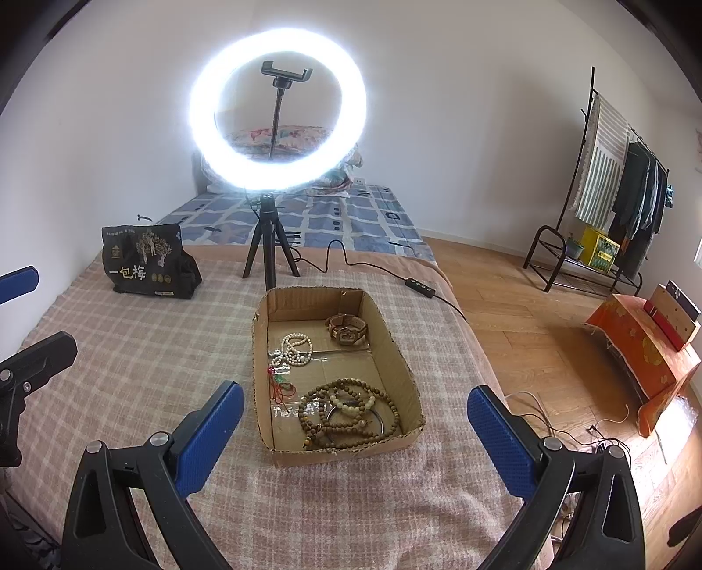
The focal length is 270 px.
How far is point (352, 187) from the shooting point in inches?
56.75

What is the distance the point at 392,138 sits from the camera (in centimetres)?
143.7

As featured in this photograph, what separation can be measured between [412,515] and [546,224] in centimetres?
231.8

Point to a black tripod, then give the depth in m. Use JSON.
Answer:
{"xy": [271, 245], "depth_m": 0.447}

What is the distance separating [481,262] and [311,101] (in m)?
1.488

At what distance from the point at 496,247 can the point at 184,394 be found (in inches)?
85.28

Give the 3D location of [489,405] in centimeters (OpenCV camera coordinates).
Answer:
(5.1, 3.8, 8.7)

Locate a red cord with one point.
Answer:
[278,386]

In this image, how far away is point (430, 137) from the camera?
1.426m

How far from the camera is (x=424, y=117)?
4.403 ft

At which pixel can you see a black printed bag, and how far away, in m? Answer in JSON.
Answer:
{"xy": [146, 261], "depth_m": 0.414}

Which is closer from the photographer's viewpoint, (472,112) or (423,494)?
(423,494)

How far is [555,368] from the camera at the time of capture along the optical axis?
2.965 ft

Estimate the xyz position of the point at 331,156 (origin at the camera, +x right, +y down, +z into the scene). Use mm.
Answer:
(-32, -227, 370)

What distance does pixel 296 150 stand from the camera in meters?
1.016

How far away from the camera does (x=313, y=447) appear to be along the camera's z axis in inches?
10.63

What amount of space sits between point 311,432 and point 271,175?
1.209 feet

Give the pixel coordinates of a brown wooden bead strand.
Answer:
[352, 409]

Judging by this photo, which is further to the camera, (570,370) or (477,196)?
(477,196)

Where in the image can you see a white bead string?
(296, 347)

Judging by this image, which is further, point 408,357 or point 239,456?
point 408,357

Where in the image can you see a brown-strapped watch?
[347, 328]

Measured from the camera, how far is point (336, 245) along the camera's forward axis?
75.0 cm
